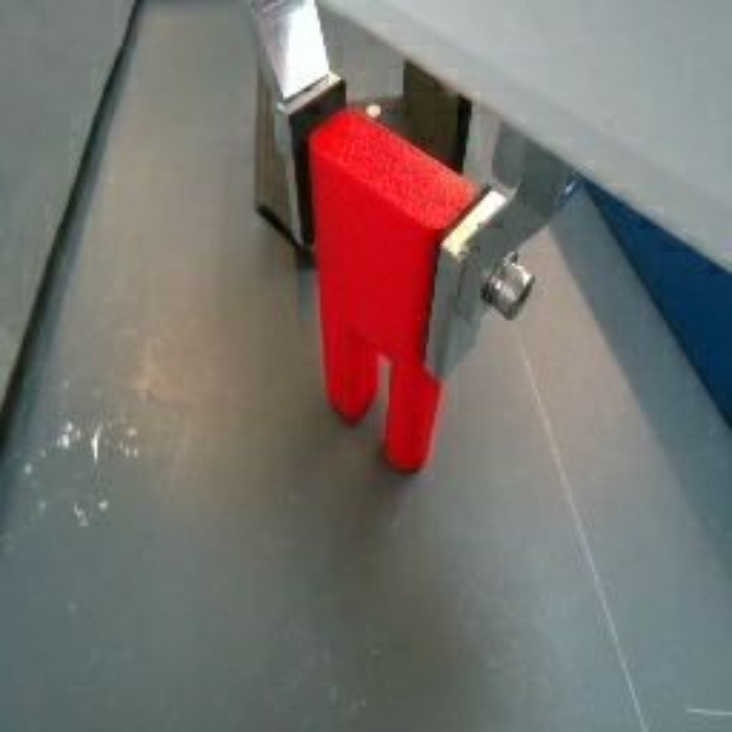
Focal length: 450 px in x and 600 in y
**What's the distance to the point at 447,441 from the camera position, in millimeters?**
204 mm.

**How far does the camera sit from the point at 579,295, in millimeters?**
243 mm.

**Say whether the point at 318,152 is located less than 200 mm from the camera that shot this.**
Yes.

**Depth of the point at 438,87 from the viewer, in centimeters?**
23.2 cm.

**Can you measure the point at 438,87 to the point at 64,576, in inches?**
9.5 in.

